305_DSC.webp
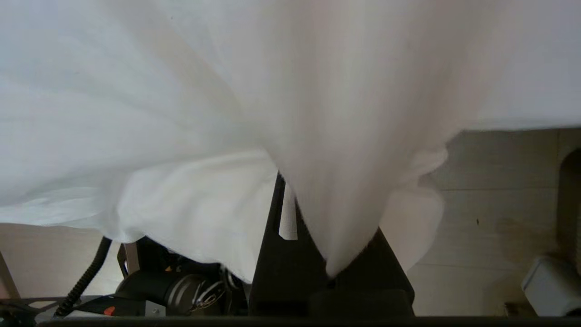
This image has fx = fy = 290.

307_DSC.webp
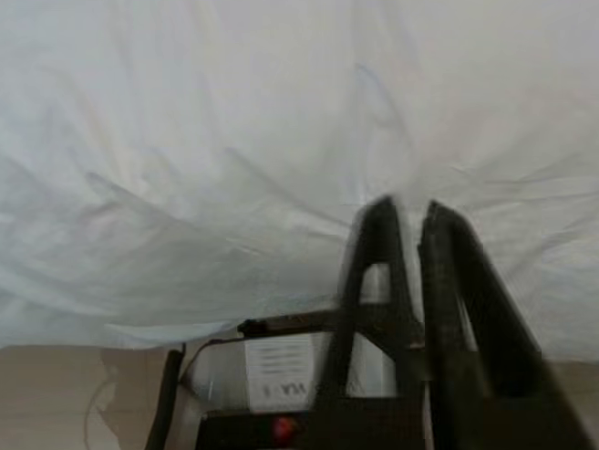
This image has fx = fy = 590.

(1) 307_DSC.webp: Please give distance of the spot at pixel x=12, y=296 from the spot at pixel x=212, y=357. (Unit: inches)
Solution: 10.4
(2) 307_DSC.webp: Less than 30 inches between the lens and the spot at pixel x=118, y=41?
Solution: yes
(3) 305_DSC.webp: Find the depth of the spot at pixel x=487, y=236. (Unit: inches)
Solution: 28.8
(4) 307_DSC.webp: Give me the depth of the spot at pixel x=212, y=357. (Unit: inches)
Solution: 33.4
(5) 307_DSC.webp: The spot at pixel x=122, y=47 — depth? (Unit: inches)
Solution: 19.3
